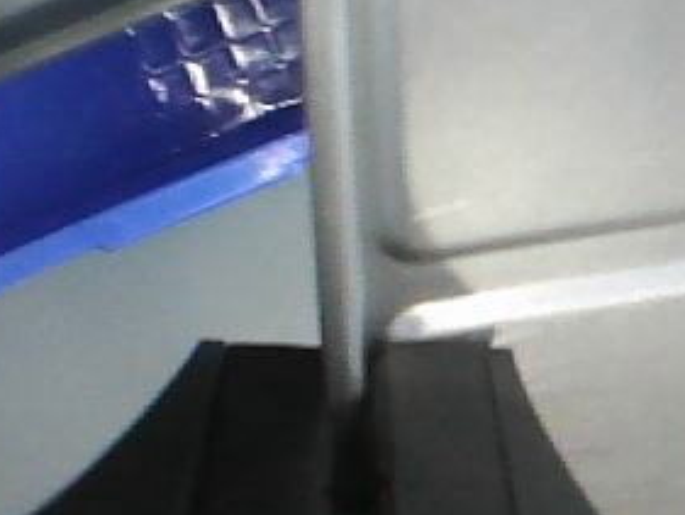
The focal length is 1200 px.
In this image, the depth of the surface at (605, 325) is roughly 0.13m.
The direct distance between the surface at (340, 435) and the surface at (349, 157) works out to 0.03m.
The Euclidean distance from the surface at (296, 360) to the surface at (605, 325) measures 0.04m.
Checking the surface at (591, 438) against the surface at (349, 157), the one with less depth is the surface at (349, 157).
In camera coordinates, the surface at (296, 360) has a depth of 0.11m.
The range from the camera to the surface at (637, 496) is 0.15m.
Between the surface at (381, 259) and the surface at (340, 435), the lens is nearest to the surface at (340, 435).
